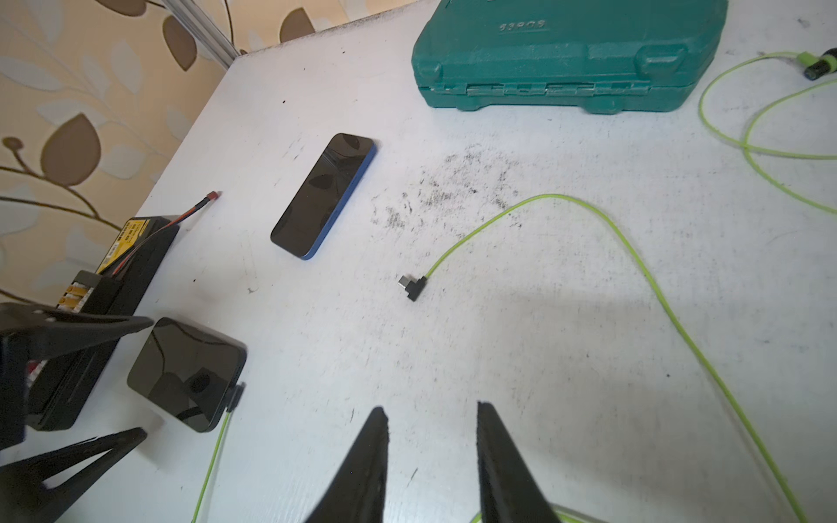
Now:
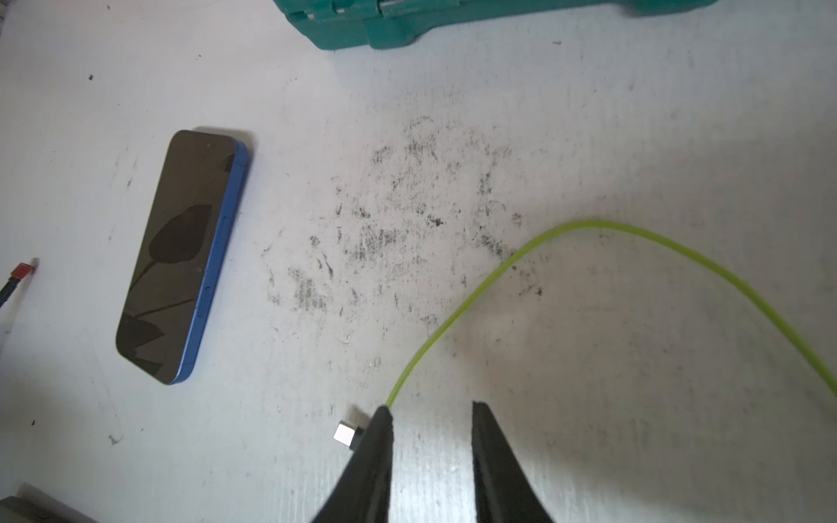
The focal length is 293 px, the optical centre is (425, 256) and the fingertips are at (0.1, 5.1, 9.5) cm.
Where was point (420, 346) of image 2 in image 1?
[452, 246]
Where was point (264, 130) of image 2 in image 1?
[387, 140]
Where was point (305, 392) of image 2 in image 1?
[382, 267]
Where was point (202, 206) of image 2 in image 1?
[346, 169]
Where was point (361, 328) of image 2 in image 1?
[422, 238]
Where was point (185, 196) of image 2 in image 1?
[336, 163]
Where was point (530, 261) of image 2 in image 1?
[518, 212]
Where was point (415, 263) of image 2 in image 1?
[458, 209]
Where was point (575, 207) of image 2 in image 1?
[545, 190]
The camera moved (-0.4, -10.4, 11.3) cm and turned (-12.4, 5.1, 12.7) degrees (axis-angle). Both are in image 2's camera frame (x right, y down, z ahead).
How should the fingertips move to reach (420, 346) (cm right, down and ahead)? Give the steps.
Same point in image 1: (452, 246)
Lens distortion: small
Corrected for the turn = (452, 246) rotated by (12.4, -5.1, -12.7) degrees = (416, 179)
Parallax in y = 179 - 346 = -167 px
Pixels from centre = 179 - 256 = -77 px
Depth = (focal length × move down - pixels from centre × move ahead) / parallax = (293 × (-10.4) - (-77) × 11.3) / (-167) = (-3047.2 - (-870.1)) / (-167) = -2177.1 / (-167) = 13.0 cm
Right of the camera ≈ -0.2 cm
Down from the camera ≈ 3.8 cm
From the fingertips = (right, down, depth) - fingertips = (-0.2, 3.8, 13.0) - (0.1, 5.1, 9.5) = (-0.3, -1.3, 3.5) cm
Between the fingers? no
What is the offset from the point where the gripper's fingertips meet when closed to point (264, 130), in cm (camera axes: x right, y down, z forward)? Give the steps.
Same point in image 1: (387, 140)
Lens distortion: small, but non-square pixels can throw off triangulation
Estimated depth ≈ 19.4 cm
Right of the camera ≈ -10.7 cm
Down from the camera ≈ -7.8 cm
From the fingertips = (right, down, depth) - fingertips = (-10.7, -7.8, 19.4) - (0.1, 5.1, 9.5) = (-10.8, -12.9, 9.9) cm
Between the fingers? no
